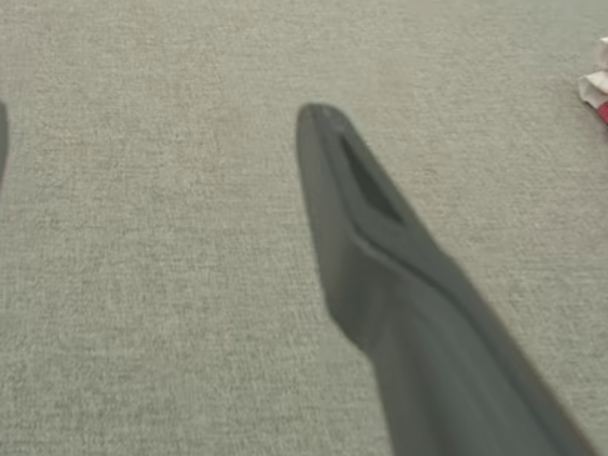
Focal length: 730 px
Prompt: Tell me which of the spot at x=528, y=160 and the spot at x=527, y=323 is more distant from the lens. Answer in a sentence.
Response: Between the spot at x=528, y=160 and the spot at x=527, y=323, the greater distance from the camera belongs to the spot at x=528, y=160.

Prompt: Can you measure the spot at x=571, y=125 to the spot at x=222, y=422? Answer in a sentence.
Response: From the spot at x=571, y=125 to the spot at x=222, y=422 it is 229 mm.

Prompt: Let me know the depth of the spot at x=86, y=101. Answer in a sentence.
Response: By my estimate, the spot at x=86, y=101 is 285 mm from the camera.

